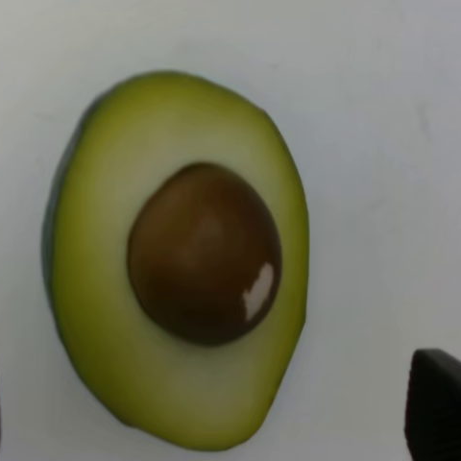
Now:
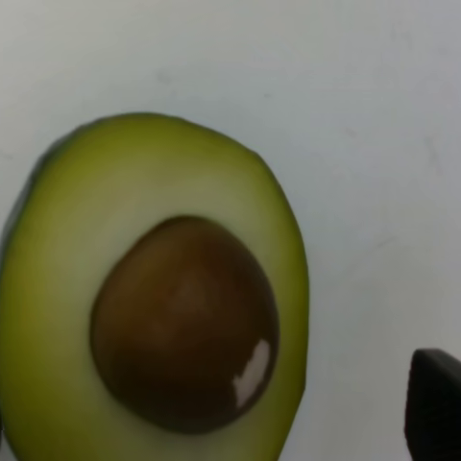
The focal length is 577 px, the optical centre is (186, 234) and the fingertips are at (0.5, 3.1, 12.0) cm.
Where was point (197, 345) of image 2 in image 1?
[213, 264]
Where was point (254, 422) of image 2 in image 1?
[260, 339]
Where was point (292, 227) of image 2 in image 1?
[294, 176]
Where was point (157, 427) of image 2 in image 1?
[180, 339]
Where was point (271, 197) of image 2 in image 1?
[276, 150]
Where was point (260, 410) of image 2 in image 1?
[265, 329]
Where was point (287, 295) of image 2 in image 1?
[290, 239]
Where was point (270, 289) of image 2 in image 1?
[275, 225]
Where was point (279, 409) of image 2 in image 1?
[283, 335]
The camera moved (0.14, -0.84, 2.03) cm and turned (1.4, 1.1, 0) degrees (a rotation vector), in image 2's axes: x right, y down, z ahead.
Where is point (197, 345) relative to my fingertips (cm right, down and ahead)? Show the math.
Match in image 1: (213, 264)
Lens distortion: small
Without the rotation = (213, 264) rotated by (-1.4, -1.1, 0) degrees = (202, 278)
Parallax in y = 278 - 345 = -67 px
Pixels from centre = 278 - 234 = 44 px
Depth = (focal length * move down - pixels from centre * move ahead) / parallax = (577 * (-0.84) - 44 * 2.03) / (-67) = (-484.68 - 89.32) / (-67) = -574 / (-67) = 8.6 cm
Right of the camera = (x - centre x) * depth / focal length = (197 - 186) * 8.6 / 577 = 0.2 cm
Down from the camera = (y - centre y) * depth / focal length = (345 - 234) * 8.6 / 577 = 1.7 cm
Offset = (right, down, depth) - fingertips = (0.2, 1.7, 8.6) - (0.5, 3.1, 12.0) = (-0.3, -1.4, -3.4) cm
If I closed now, would that point be between the fingertips? no
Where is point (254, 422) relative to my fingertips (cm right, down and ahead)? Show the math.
Match in image 1: (260, 339)
Lens distortion: small
Without the rotation = (260, 339) rotated by (-1.4, -1.1, 0) degrees = (249, 353)
Parallax in y = 353 - 422 = -69 px
Pixels from centre = 353 - 234 = 119 px
Depth = (focal length * move down - pixels from centre * move ahead) / parallax = (577 * (-0.84) - 119 * 2.03) / (-69) = (-484.68 - 241.57) / (-69) = -726.25 / (-69) = 10.5 cm
Right of the camera = (x - centre x) * depth / focal length = (254 - 186) * 10.5 / 577 = 1.2 cm
Down from the camera = (y - centre y) * depth / focal length = (422 - 234) * 10.5 / 577 = 3.4 cm
Offset = (right, down, depth) - fingertips = (1.2, 3.4, 10.5) - (0.5, 3.1, 12.0) = (0.7, 0.3, -1.5) cm
If I closed now, would that point be between the fingertips? yes
